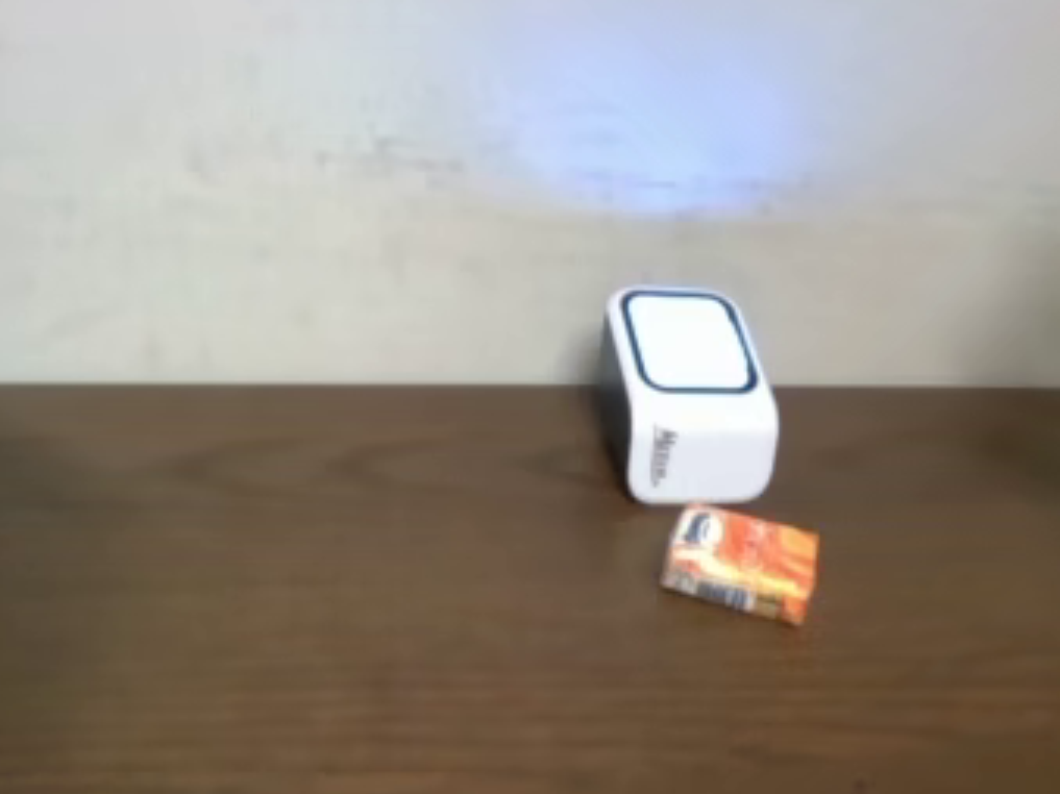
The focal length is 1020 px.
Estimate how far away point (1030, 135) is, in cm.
68.2
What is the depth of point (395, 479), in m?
0.578
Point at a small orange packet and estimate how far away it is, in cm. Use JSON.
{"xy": [739, 561], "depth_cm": 53.3}
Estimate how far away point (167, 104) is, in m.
0.549
